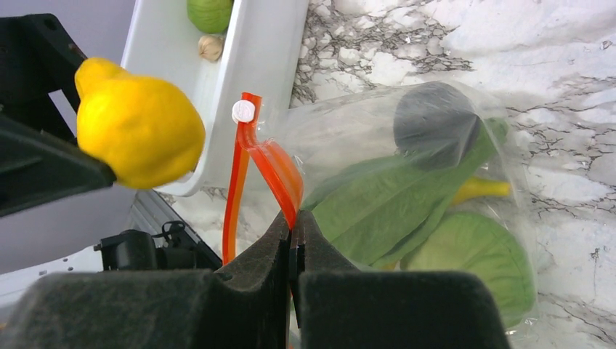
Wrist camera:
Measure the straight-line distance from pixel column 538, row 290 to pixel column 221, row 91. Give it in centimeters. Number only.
35.8
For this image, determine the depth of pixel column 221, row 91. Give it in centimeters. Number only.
34.4
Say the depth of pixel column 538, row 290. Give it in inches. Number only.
10.5
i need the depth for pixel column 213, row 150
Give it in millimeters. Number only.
346
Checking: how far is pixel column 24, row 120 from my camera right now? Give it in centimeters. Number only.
20.7
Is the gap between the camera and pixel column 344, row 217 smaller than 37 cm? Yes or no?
yes
